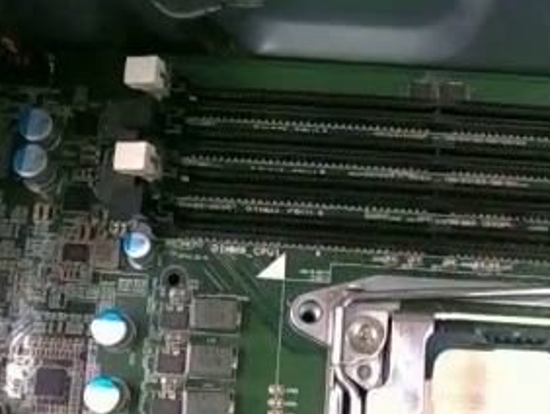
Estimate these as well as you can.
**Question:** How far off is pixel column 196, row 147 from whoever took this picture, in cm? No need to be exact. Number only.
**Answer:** 19

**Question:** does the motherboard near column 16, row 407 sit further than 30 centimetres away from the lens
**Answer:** No.

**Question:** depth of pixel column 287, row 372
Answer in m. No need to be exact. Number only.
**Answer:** 0.17

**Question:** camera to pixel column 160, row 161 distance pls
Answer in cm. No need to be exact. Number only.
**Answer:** 17

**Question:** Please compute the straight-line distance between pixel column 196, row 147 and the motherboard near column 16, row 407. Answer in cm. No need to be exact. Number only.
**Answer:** 7

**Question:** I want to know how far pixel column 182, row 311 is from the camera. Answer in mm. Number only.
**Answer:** 177

